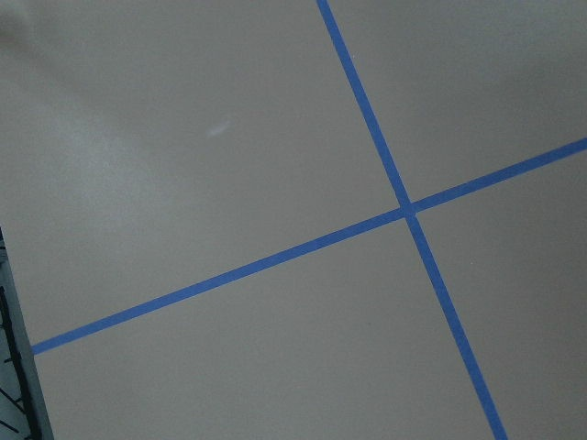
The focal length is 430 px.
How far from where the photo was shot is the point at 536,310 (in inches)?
14.51

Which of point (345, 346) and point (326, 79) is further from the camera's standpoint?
point (326, 79)

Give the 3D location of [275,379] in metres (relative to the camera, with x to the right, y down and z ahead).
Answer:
(-0.017, 0.147, 0.396)

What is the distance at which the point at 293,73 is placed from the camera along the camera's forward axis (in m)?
0.425

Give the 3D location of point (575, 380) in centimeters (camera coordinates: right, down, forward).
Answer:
(23.9, 13.5, 35.8)

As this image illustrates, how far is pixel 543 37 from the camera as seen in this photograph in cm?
39.2

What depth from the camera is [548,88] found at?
0.386 metres

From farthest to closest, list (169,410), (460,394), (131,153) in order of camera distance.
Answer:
(131,153) → (169,410) → (460,394)

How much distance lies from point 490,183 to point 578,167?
0.076m

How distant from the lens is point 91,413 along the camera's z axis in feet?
1.367

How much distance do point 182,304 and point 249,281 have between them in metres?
0.070

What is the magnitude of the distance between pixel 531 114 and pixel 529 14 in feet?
0.318

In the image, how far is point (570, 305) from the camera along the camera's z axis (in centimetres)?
36.5

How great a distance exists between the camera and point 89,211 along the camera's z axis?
1.452 feet

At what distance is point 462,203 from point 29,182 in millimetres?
444

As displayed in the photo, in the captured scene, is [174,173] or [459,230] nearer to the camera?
[459,230]

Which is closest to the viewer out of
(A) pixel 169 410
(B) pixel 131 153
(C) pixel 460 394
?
(C) pixel 460 394

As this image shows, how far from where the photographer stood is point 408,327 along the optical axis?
383 mm

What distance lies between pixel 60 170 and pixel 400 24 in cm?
37.9

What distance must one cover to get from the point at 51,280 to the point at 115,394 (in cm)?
13.5

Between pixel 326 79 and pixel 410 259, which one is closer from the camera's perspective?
pixel 410 259

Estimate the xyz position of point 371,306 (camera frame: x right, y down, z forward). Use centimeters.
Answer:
(7.1, 7.8, 39.0)

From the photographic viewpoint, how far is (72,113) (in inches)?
18.04
